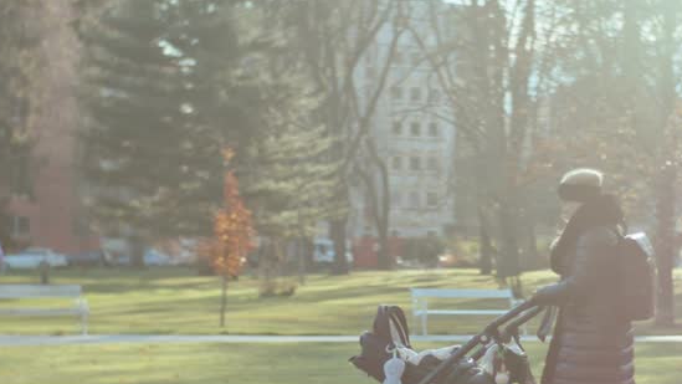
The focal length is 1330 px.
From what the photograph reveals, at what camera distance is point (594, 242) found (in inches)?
320

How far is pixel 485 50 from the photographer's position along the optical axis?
36.3 m

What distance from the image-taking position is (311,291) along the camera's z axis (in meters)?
46.6

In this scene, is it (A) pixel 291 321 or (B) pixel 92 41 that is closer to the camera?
(A) pixel 291 321

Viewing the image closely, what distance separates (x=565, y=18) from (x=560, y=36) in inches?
41.1

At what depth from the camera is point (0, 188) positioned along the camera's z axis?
65.7 meters

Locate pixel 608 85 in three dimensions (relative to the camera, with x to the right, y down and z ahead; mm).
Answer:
(6166, -2475, 30387)

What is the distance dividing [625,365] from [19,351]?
15.4 meters

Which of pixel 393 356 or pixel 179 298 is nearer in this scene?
pixel 393 356

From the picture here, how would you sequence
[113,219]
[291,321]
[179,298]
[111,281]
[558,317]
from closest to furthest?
[558,317], [291,321], [179,298], [113,219], [111,281]

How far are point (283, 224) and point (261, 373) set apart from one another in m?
29.6

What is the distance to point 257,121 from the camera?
47.9 m

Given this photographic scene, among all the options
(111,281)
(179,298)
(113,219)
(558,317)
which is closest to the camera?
(558,317)

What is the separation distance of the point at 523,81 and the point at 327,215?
18194 mm

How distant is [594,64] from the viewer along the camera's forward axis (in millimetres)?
33361

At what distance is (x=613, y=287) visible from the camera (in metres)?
8.17

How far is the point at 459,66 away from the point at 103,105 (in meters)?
13.6

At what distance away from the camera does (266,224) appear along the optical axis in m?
47.2

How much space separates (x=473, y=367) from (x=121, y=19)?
140 feet

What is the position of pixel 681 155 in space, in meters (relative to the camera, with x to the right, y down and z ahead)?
(7.50, -0.81, 28.81)

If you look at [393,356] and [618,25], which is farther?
[618,25]

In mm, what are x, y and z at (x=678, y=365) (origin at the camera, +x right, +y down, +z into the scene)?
(4958, 2548, 19043)

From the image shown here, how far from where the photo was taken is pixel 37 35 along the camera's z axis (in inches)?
2241
